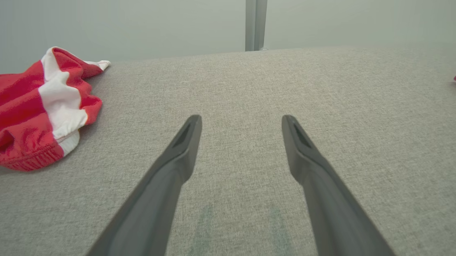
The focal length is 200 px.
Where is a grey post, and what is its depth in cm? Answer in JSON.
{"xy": [256, 10], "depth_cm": 54.0}
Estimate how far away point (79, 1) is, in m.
0.467
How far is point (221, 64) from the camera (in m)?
0.307
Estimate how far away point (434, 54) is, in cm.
34.5
